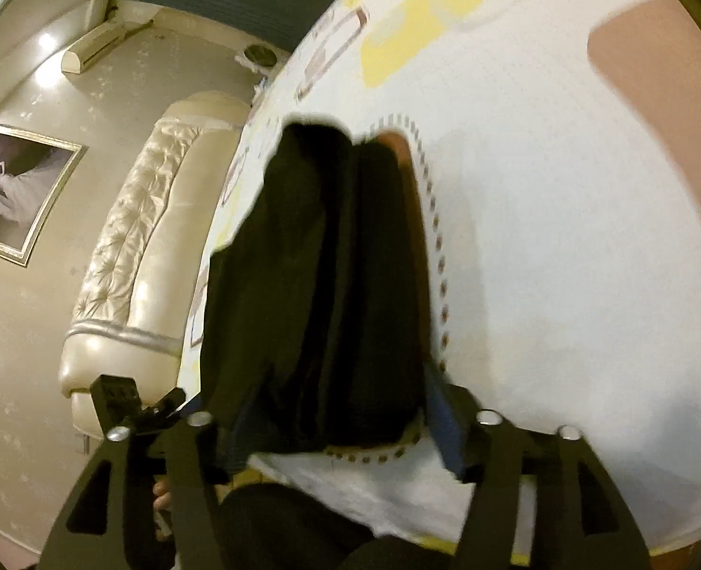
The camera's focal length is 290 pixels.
Operator: Between the surface at (552,223) and the cream tufted headboard at (127,266), what's the distance?
Robot: 1.396 m
Operator: Between the surface at (442,142) and the surface at (191,138), what's the distance?
Robot: 1.725 m
Operator: Between the surface at (451,123) and the surface at (568,314), what's the distance?
Robot: 0.134 m
Operator: Between the surface at (290,53) and the surface at (164,138), what's the distance?
Robot: 1.790 m
Operator: Guess how far the surface at (552,223) is from the lens.
Robot: 0.096 m
